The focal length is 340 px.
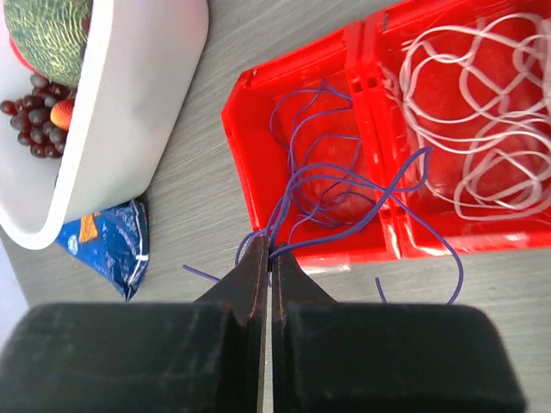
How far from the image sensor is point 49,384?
30 mm

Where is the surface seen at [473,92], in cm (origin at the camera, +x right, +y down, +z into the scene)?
(15.0, -8.7, 25.5)

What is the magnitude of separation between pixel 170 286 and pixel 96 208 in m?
0.163

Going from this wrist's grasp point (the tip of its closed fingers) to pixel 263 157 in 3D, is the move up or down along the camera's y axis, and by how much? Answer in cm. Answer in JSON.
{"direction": "up", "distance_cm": 6.2}

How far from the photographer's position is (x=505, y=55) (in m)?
0.240

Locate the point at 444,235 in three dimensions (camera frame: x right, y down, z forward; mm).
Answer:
(112, 19, 223)

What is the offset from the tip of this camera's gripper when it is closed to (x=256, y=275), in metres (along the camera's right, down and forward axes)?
(-0.003, 0.003, -0.050)

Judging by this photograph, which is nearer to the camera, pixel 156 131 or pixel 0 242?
pixel 156 131

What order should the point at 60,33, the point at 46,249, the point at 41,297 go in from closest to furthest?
the point at 60,33 < the point at 46,249 < the point at 41,297

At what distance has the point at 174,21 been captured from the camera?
0.296 metres

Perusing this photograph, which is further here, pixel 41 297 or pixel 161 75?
pixel 41 297

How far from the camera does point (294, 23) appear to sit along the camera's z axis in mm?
314

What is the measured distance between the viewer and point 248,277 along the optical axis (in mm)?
98

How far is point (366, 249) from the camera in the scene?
9.76 inches

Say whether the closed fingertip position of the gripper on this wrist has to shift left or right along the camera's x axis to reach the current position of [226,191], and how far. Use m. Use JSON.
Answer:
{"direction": "left", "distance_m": 0.055}

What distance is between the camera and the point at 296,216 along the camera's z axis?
0.337 metres

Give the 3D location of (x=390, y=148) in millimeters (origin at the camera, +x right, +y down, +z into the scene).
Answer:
(76, -39, 225)

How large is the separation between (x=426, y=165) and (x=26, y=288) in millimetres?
808

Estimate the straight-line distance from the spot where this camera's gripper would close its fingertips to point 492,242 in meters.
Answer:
0.148

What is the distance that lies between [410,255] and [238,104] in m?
0.183

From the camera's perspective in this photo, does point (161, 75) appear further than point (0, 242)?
No

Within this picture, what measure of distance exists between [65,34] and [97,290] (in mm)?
418

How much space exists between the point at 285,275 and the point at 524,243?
0.175 metres

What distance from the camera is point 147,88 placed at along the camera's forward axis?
0.311m

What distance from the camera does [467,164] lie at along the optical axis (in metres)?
0.268

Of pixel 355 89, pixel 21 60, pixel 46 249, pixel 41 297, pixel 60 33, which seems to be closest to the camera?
pixel 355 89

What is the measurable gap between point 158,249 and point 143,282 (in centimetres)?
7.4
